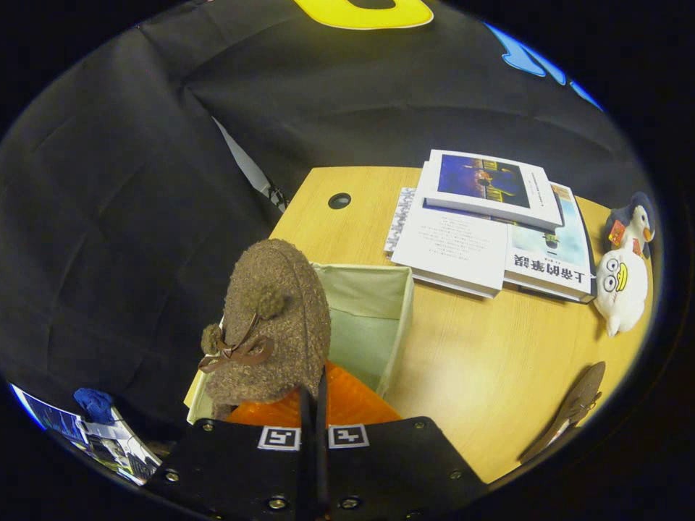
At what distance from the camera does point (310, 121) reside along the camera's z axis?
569 millimetres

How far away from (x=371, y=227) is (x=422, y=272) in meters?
0.197

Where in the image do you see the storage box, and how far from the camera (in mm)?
[376, 318], 360 mm

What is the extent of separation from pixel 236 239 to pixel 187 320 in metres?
0.415

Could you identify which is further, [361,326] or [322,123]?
[322,123]

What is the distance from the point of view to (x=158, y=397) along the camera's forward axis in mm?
539

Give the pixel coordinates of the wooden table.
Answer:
(481, 362)

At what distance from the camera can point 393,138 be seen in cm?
54.5

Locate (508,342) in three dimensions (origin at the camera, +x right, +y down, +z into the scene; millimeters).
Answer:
(257, 139, 287)

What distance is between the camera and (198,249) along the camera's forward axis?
72.3cm

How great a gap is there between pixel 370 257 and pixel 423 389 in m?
0.287

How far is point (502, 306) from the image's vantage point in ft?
1.058

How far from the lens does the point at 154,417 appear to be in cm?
49.0

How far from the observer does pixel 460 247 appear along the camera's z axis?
328 millimetres

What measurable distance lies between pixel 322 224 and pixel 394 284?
340mm

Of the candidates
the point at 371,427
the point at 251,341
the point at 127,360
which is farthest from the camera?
the point at 127,360

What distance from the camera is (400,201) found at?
1.550 feet

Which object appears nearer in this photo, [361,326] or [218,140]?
[361,326]

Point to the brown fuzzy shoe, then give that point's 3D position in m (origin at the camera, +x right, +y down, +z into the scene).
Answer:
(271,325), at (-0.039, 0.039, 0.115)

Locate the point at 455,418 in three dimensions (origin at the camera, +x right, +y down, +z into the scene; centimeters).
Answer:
(17.1, 26.0, 24.7)
